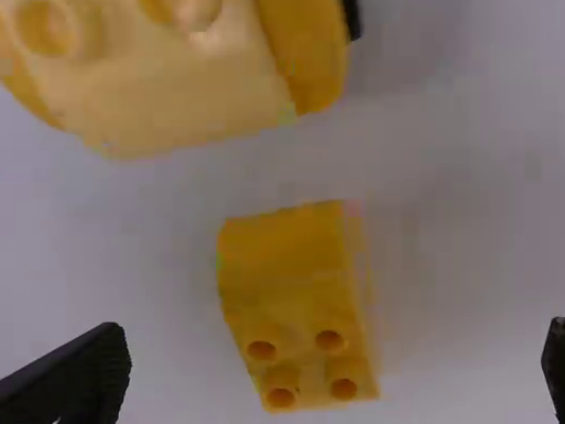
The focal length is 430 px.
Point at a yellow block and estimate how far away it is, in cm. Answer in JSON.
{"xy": [292, 264], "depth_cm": 9.7}
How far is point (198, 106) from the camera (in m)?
0.067
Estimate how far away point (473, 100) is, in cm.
10.0
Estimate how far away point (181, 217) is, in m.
0.115
